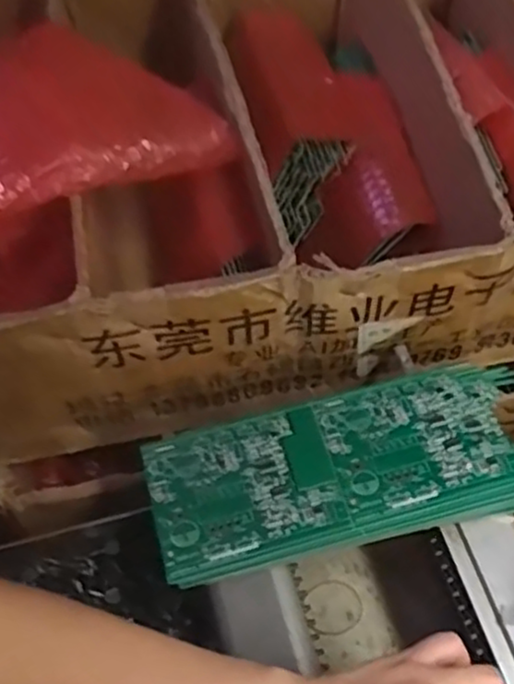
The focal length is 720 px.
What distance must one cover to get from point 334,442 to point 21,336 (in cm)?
19.1

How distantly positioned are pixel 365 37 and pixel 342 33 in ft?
0.078

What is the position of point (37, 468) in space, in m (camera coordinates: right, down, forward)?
(-0.171, 0.105, 0.585)

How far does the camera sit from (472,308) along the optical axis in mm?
498

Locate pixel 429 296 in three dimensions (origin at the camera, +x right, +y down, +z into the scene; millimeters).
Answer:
(114, -27, 477)

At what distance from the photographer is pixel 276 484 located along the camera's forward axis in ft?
1.409

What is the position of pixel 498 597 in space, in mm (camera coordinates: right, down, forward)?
(142, 151, 394)

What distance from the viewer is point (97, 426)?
53.3 centimetres

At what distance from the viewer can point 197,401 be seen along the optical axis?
53.6 cm

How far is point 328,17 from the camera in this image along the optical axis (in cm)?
72.8

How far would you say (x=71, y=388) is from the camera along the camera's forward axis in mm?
488

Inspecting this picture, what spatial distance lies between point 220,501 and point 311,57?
372 mm

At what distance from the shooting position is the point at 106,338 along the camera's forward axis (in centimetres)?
45.8

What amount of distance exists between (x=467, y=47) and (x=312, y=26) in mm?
151

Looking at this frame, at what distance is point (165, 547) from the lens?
1.359 feet

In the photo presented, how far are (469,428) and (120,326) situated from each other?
0.222 metres

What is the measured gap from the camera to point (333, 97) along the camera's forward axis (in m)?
0.618
